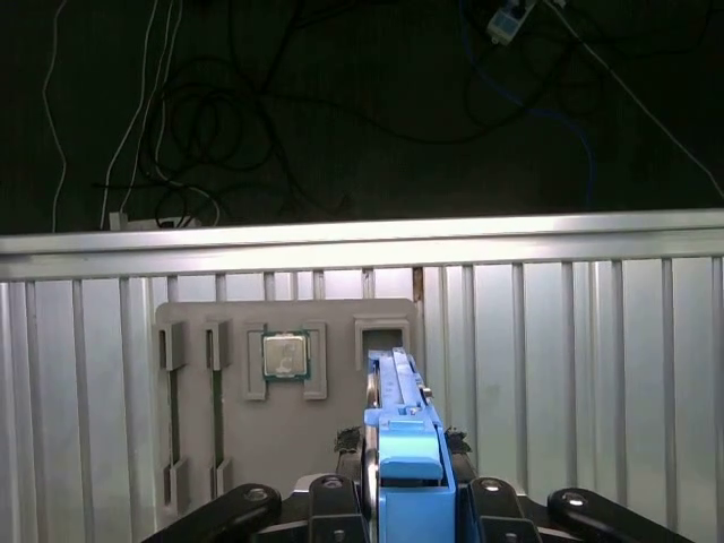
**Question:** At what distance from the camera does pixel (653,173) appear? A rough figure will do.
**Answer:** 118 centimetres.

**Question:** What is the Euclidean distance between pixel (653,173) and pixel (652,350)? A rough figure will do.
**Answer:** 104 centimetres.

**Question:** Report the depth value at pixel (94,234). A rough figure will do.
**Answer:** 36 centimetres.

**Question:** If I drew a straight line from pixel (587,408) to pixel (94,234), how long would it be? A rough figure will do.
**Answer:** 42 centimetres.

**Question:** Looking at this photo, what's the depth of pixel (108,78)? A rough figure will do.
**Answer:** 121 centimetres.

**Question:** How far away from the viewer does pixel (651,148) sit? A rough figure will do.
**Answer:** 117 centimetres.

